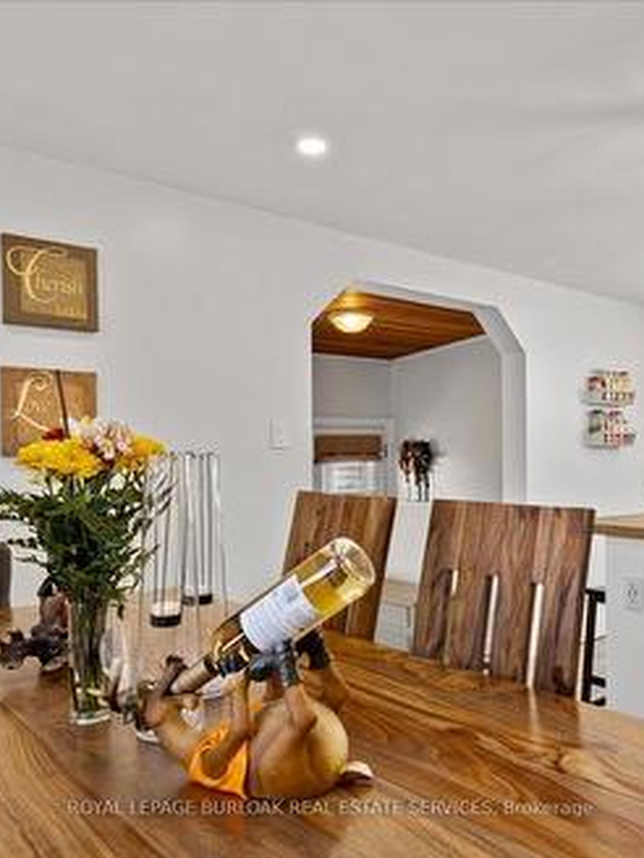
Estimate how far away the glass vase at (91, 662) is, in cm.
106.1
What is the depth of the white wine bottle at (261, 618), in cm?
77.1
